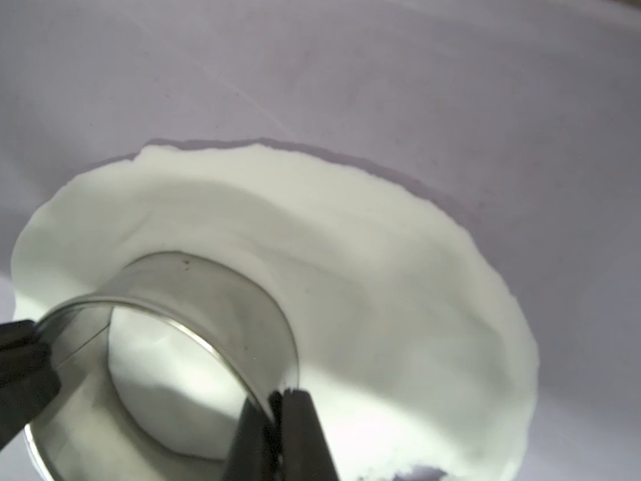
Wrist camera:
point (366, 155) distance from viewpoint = 3.8 in
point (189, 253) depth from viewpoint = 4.4 in
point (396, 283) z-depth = 4.1 in
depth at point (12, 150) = 4.3 in
